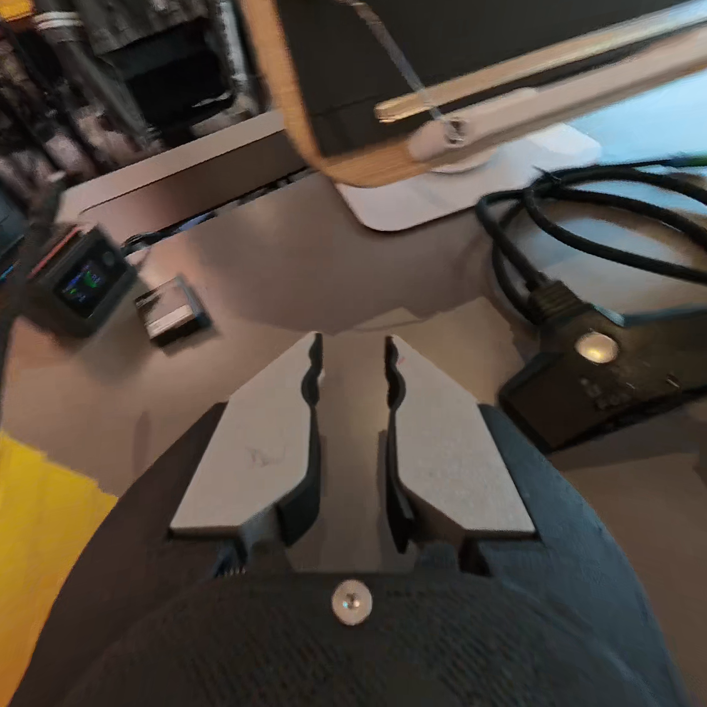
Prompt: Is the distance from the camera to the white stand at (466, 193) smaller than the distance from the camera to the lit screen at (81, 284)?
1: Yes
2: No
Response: 2

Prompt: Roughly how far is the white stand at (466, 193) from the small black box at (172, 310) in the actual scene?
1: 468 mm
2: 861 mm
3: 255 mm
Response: 3

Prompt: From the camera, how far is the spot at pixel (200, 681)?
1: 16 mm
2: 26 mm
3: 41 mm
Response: 3

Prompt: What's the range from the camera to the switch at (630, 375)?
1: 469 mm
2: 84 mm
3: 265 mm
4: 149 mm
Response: 4

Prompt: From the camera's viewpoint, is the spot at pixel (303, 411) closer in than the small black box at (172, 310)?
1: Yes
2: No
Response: 1

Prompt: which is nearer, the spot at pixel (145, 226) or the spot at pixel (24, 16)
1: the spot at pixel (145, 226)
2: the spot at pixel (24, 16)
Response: 1

